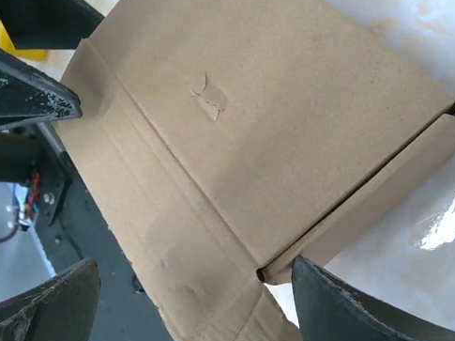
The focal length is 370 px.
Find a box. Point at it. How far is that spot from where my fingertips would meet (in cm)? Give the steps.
Where the fingertips would meet: at (196, 265), depth: about 14.9 cm
Box: at (252, 130), depth: about 15.5 cm
Forward = object depth - fingertip depth = 15.5 - 14.9 = 0.6 cm
Right of the fingertips: about 2.4 cm
Down from the fingertips: about -5.6 cm
Distance = sqrt(forward^2 + right^2 + down^2) = sqrt(0.6^2 + 2.4^2 + (-5.6)^2) = 6.1 cm
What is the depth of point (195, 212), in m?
0.16
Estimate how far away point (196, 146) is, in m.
0.17
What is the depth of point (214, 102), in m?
0.17
